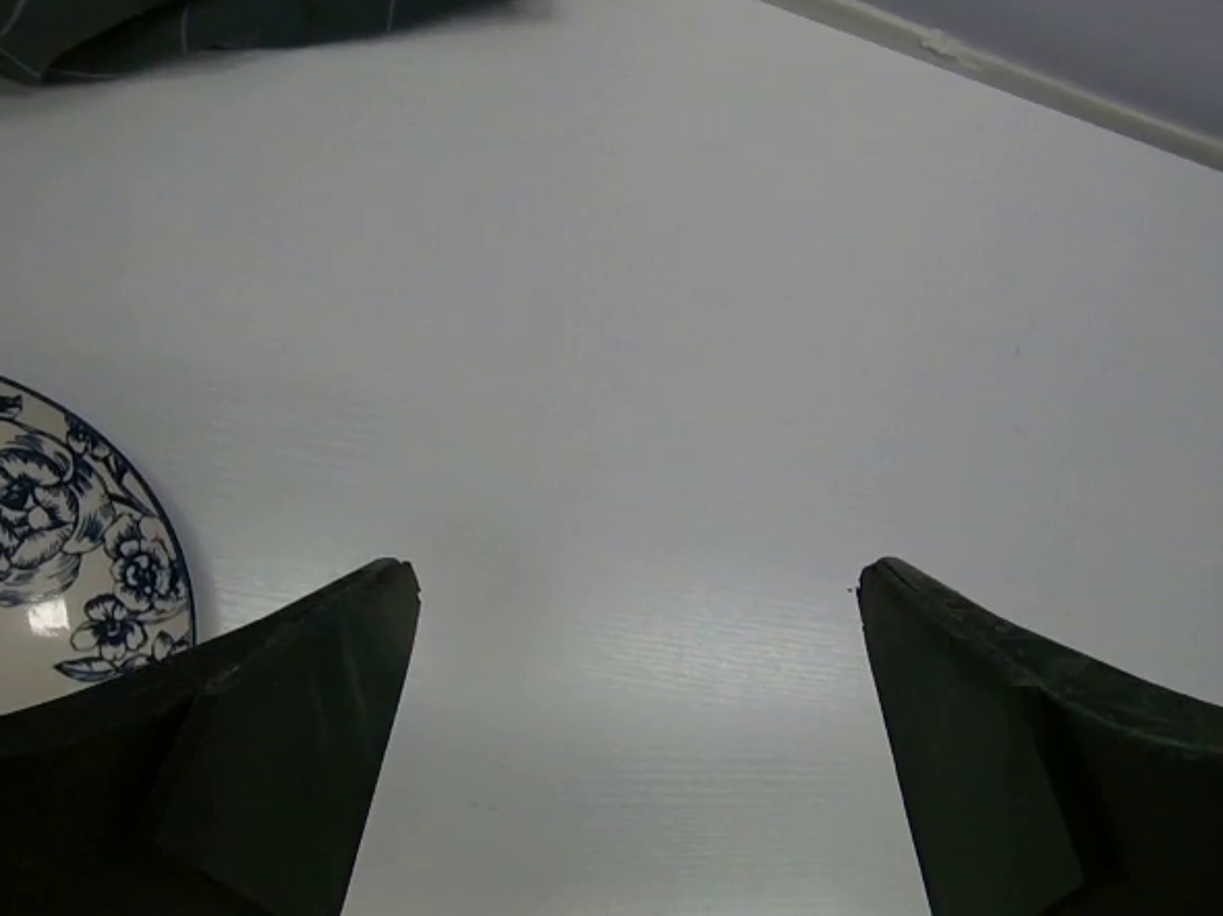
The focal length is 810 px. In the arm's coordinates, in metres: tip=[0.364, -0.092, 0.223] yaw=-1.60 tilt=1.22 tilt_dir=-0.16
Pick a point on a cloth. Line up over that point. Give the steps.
Cloth: at (71, 25)
Going straight down, the gripper lands at: (486, 664)
Offset right in the picture ~ -0.183 m
Offset up in the picture ~ 0.243 m
Picture right, in the arm's axes = (cos(yaw), sin(yaw)) = (cos(-1.60), sin(-1.60)) = (-0.029, -1.000)
Picture up, in the arm's axes = (-sin(yaw), cos(yaw)) = (1.000, -0.029)
Move = offset right * picture right + offset up * picture up = -0.183 * (-0.029, -1.000) + 0.243 * (1.000, -0.029) = (0.248, 0.176) m
Goal = tip + move = (0.364, -0.092) + (0.248, 0.176) = (0.612, 0.084) m
Distance to move = sqrt(0.248**2 + 0.176**2) = 0.304 m
Already lined up (within 0.02 m)? 0.304 >= 0.02, so no
